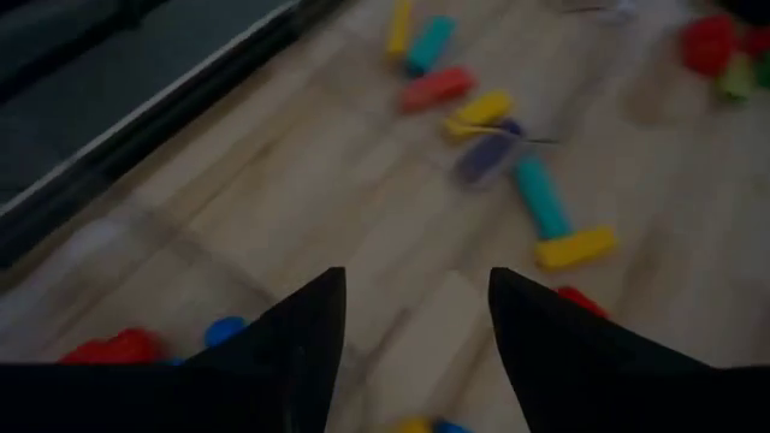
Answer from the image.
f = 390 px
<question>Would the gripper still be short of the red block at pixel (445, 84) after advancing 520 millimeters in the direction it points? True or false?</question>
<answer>False.</answer>
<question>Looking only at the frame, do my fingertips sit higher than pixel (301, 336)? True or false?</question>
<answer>True.</answer>
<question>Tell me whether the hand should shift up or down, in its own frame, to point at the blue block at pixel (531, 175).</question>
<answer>Down.</answer>
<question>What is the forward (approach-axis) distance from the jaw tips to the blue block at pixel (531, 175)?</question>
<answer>9.9 inches.</answer>
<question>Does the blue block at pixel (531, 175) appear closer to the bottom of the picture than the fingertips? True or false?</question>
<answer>False.</answer>
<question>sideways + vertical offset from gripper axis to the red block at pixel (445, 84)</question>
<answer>1.7 inches right, then 2.0 inches up.</answer>
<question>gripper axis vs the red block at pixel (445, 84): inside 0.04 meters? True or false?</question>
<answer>False.</answer>
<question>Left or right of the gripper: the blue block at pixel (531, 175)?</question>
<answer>Right.</answer>
